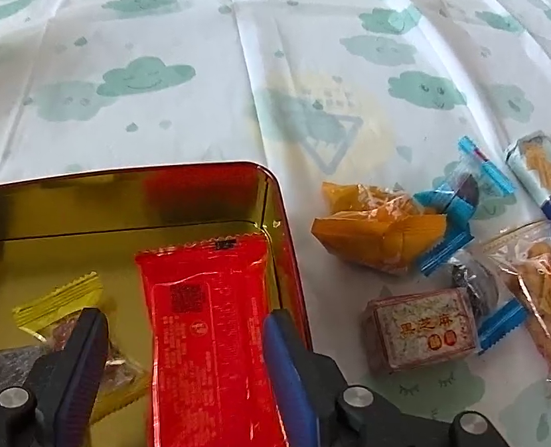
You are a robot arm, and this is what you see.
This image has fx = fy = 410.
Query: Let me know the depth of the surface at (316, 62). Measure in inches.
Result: 11.5
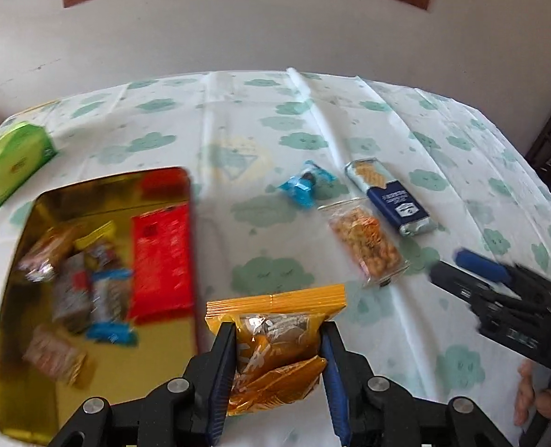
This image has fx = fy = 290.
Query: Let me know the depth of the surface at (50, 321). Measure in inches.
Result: 7.7
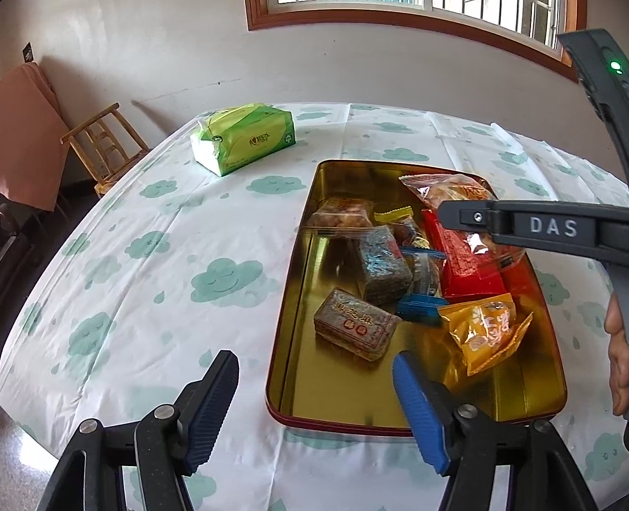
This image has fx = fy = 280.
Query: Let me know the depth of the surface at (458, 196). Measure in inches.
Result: 6.8
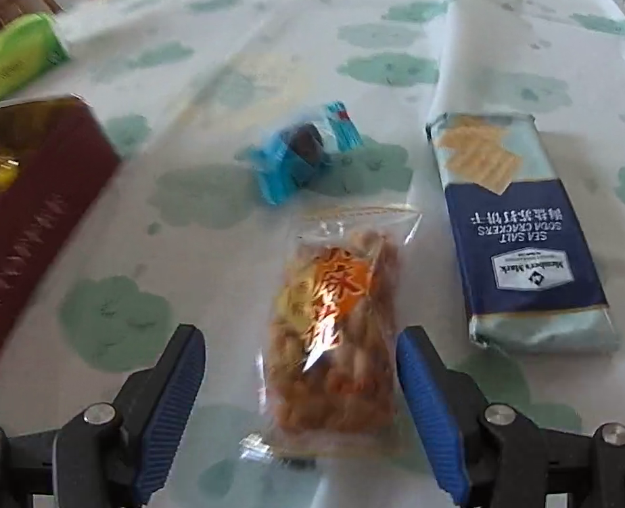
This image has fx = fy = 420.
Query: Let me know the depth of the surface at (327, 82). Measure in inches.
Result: 9.7
